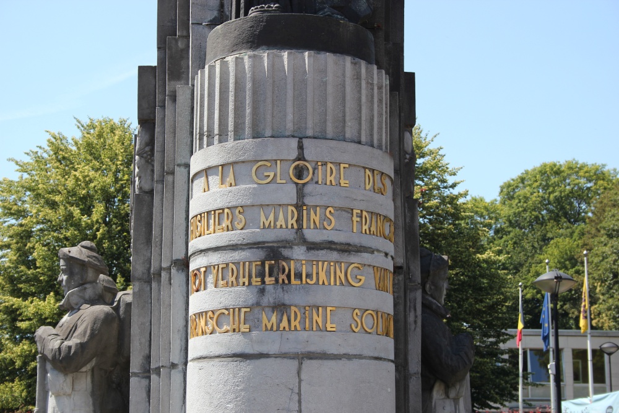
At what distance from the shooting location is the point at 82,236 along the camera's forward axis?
107ft

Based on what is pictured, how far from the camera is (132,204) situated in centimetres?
1397

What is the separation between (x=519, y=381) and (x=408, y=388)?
83.8ft

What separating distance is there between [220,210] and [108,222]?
23273 millimetres

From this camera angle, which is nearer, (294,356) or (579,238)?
(294,356)

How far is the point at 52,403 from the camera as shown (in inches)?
488

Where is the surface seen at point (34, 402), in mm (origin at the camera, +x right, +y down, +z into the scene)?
(-8649, 6148, 31672)

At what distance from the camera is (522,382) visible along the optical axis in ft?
124

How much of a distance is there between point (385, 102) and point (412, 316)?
104 inches

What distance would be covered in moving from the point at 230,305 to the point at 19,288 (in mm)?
24353

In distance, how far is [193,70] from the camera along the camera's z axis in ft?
40.1

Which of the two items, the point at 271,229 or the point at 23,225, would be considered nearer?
the point at 271,229

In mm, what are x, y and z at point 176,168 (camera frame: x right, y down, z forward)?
(-1563, -442, 11805)

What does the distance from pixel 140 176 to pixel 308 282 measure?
10.6 feet

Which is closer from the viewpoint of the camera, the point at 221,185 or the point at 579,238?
the point at 221,185

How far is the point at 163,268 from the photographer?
38.8 ft

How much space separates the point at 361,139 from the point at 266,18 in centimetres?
175

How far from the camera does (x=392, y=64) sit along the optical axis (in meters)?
13.0

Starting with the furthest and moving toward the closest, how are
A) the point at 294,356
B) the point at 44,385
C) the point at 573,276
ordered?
1. the point at 573,276
2. the point at 44,385
3. the point at 294,356

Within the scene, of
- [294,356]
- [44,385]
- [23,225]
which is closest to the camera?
[294,356]

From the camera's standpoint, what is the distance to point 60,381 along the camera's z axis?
12.3 meters

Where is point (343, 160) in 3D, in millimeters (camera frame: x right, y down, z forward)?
(371, -511, 11094)

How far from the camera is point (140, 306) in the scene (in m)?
12.3
